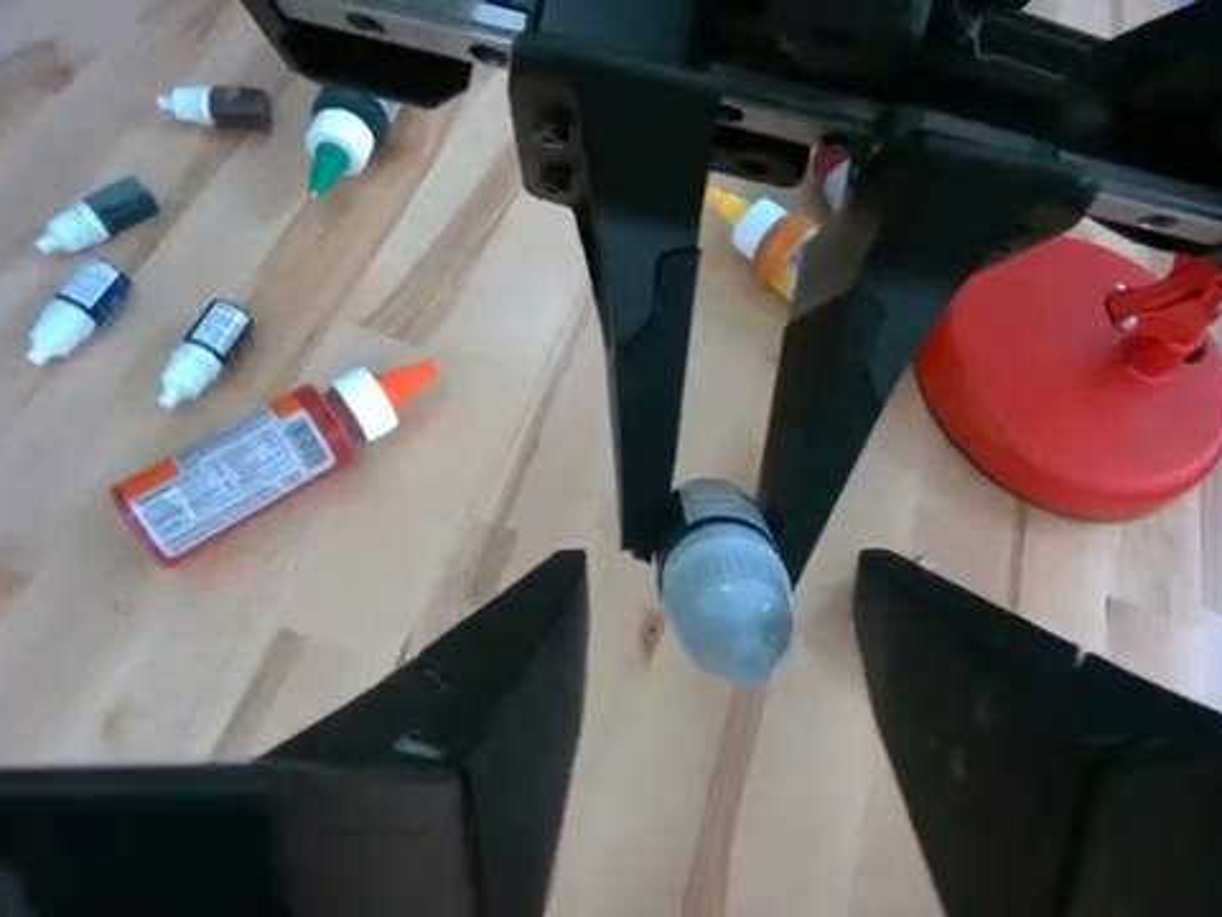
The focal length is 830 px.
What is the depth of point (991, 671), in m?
0.08
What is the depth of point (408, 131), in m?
0.42
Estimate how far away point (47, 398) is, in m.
0.32
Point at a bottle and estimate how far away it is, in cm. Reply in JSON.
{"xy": [248, 467], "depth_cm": 28.9}
